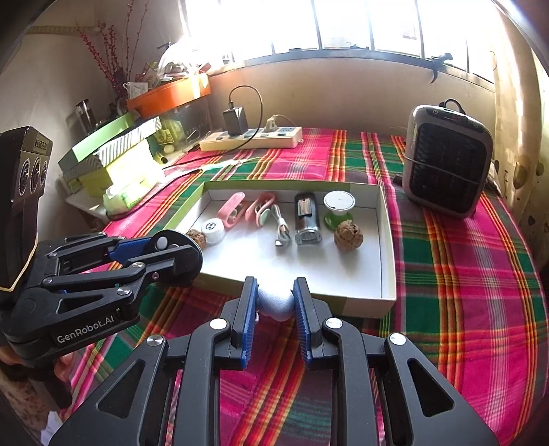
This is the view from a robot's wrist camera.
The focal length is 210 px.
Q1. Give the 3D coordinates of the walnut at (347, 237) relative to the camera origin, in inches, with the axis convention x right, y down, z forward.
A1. [2.7, 0.3, 7.4]

